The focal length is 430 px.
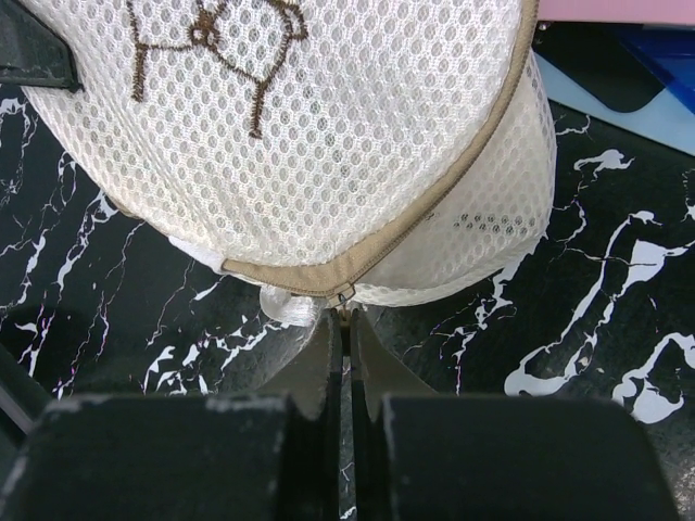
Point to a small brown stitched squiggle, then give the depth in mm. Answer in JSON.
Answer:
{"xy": [212, 43], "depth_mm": 119}

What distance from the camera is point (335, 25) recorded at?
0.387 ft

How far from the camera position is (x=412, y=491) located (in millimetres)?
30

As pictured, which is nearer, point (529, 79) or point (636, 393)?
point (529, 79)

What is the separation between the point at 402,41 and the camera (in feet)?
0.38

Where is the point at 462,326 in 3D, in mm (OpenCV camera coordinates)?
(53, 30, 206)

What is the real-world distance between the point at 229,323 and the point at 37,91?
5.78 inches

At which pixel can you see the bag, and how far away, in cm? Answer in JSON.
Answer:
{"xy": [358, 163], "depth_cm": 12.7}

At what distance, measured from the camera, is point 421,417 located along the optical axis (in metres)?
0.03

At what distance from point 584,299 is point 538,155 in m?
0.10

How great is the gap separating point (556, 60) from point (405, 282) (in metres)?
0.15

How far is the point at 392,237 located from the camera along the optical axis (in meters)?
0.13

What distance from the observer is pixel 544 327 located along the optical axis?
194 mm

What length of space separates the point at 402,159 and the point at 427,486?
10.6cm

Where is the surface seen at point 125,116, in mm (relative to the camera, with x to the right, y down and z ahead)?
(-70, -46, 131)

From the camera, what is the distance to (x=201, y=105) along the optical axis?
0.13 metres

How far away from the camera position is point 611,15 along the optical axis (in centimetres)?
17.7

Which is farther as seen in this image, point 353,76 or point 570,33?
point 570,33

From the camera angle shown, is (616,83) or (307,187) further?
(616,83)
